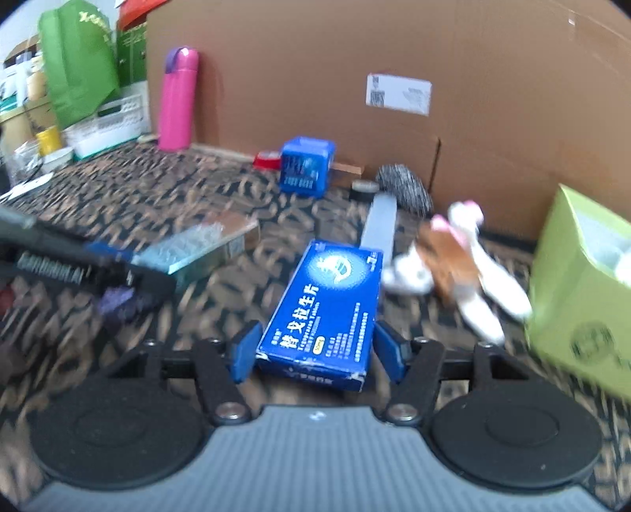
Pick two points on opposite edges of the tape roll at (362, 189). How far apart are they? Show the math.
Physical span ≈ 3.0 cm
Opposite edges: (350, 188), (376, 193)
Apparent span = sqrt((376 - 350)^2 + (193 - 188)^2) = 26 px
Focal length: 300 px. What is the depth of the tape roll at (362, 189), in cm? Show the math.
Depth = focal length * physical span / apparent span = 300 * 3.0 / 26 = 34.6 cm
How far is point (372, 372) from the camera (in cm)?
16.1
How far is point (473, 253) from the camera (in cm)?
22.0
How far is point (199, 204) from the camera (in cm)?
30.9
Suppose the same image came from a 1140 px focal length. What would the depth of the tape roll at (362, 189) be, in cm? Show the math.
Depth = focal length * physical span / apparent span = 1140 * 3.0 / 26 = 131.5 cm
